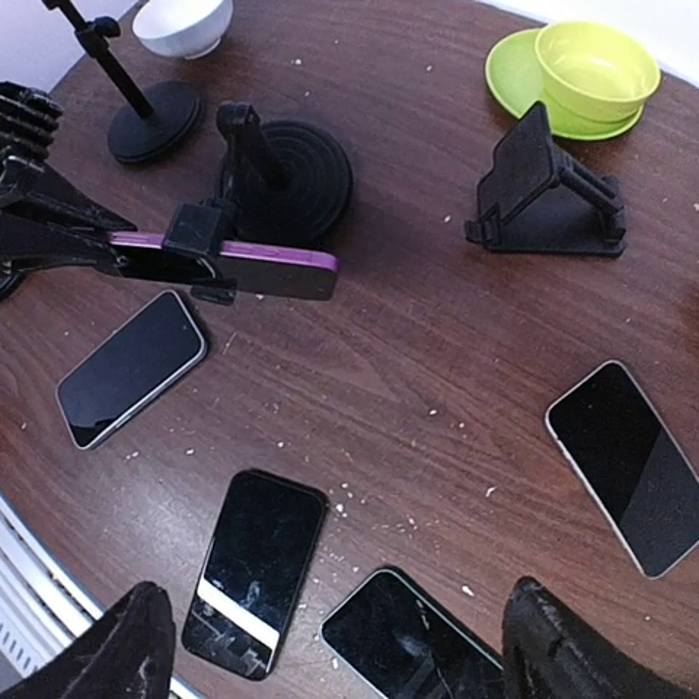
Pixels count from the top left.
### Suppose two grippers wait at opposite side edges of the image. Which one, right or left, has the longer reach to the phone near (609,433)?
left

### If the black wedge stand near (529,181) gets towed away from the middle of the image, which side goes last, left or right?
left

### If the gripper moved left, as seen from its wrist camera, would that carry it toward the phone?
no

